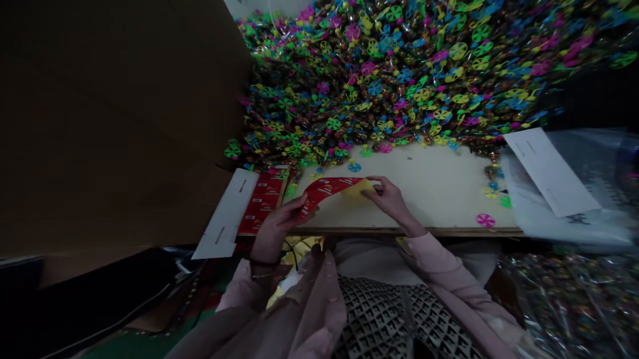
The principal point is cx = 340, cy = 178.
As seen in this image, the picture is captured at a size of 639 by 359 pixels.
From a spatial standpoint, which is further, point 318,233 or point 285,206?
point 318,233

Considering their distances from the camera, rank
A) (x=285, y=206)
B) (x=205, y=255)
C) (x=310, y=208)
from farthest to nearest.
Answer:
(x=205, y=255), (x=285, y=206), (x=310, y=208)

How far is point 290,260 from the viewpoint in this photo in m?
0.97

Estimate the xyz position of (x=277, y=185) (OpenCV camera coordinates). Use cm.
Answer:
(-19.4, 2.9, 48.6)

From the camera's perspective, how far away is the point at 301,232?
399mm

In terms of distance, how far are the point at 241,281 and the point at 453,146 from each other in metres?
0.68

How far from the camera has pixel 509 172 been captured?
0.48m

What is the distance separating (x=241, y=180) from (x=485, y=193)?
72.4 centimetres

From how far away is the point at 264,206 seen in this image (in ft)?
1.50

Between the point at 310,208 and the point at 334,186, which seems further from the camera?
the point at 334,186

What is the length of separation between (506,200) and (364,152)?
0.45 meters

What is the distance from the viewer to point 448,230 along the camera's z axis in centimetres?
40.6

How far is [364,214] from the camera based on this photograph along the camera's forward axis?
1.381ft

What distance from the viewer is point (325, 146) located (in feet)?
1.73

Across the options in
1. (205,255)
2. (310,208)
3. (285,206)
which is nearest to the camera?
(310,208)

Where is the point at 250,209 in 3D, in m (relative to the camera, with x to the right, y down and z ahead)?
(-0.263, 0.117, 0.461)

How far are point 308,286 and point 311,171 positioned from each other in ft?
1.24

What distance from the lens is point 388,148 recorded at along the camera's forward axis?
1.754 ft

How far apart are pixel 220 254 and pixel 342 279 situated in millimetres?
331

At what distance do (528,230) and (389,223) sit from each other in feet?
1.14

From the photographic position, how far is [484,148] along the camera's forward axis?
0.50 metres

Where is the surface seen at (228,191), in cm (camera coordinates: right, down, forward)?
(-32.3, 4.9, 45.7)

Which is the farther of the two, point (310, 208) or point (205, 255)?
point (205, 255)
